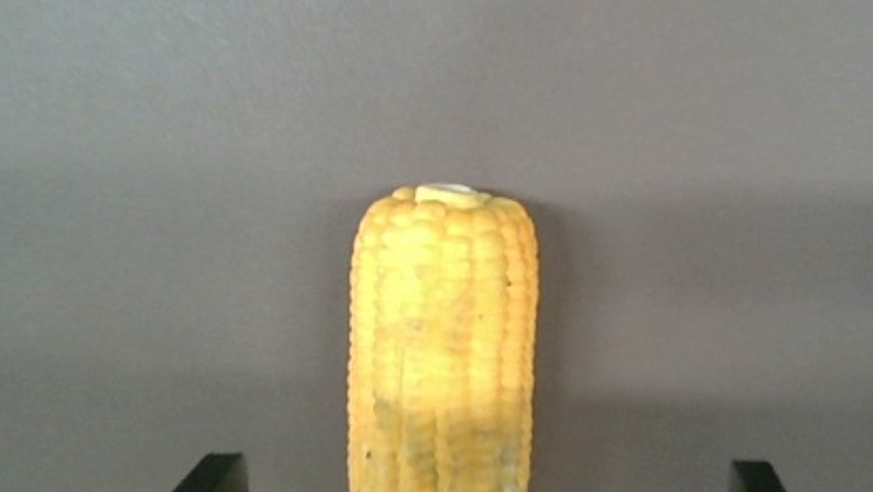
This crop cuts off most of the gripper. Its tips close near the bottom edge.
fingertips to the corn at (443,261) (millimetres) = 60
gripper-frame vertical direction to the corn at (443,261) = up
